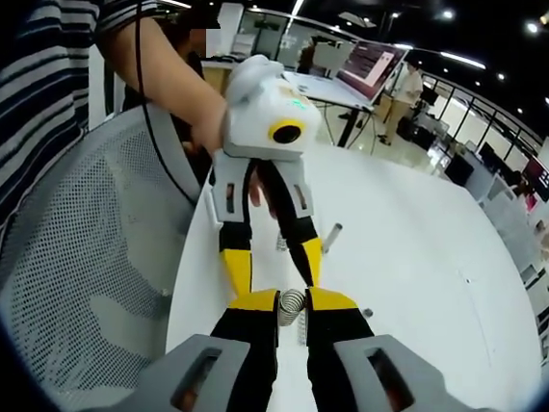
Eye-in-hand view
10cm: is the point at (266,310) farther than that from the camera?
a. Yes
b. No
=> b
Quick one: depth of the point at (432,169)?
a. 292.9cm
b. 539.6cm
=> a
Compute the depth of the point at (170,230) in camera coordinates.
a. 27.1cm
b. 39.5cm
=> a
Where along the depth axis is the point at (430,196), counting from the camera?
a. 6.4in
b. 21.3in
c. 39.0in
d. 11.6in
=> b
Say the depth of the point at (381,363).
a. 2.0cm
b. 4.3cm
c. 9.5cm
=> b
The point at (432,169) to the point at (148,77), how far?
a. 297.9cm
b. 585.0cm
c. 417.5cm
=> c
